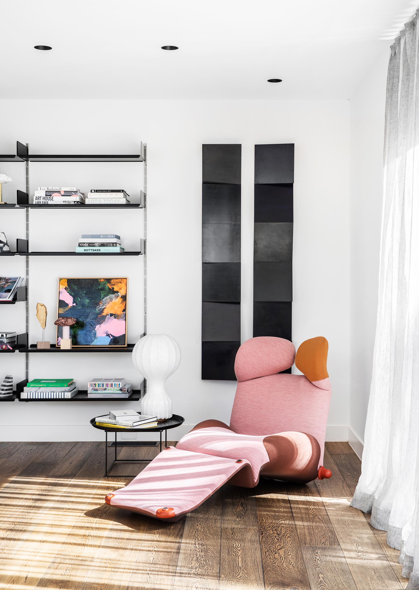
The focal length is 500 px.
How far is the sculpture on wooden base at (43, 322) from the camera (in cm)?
388.5
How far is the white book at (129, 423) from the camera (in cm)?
319.1
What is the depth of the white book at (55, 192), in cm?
382.0
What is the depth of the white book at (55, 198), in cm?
379.7
